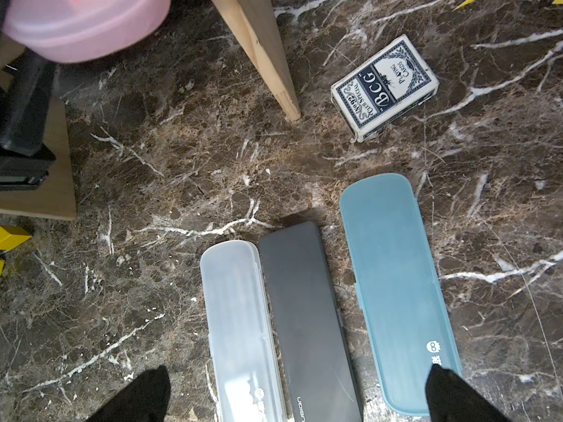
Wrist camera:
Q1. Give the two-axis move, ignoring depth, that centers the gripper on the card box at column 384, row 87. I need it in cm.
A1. 9.3 centimetres right / 8.5 centimetres up

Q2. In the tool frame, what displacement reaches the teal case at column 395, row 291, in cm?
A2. 9.9 centimetres right / 8.3 centimetres down / 14.8 centimetres forward

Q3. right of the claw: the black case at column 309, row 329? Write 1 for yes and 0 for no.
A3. 1

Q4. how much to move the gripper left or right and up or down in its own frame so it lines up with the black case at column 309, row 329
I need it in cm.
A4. 1.4 centimetres right / 12.5 centimetres down

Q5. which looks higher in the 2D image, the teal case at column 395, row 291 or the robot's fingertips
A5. the teal case at column 395, row 291

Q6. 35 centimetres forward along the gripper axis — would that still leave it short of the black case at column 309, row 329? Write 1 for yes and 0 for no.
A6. 0

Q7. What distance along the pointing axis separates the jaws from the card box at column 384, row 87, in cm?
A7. 25.1 centimetres

